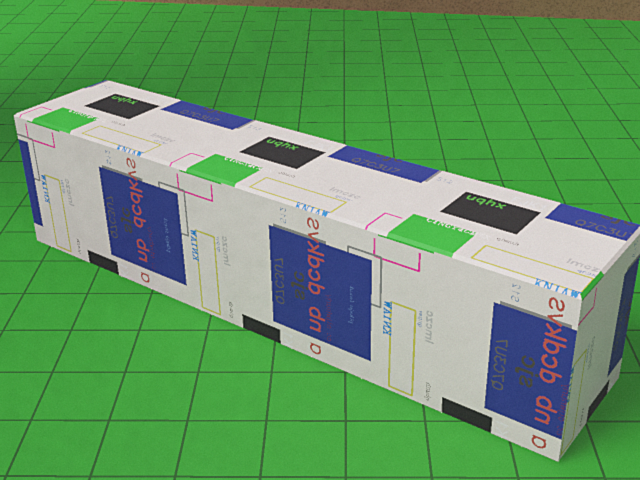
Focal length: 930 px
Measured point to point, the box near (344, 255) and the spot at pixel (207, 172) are 1.9 inches apart.
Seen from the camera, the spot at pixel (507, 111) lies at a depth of 16.3 inches.
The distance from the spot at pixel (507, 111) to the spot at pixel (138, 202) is 8.0 inches.
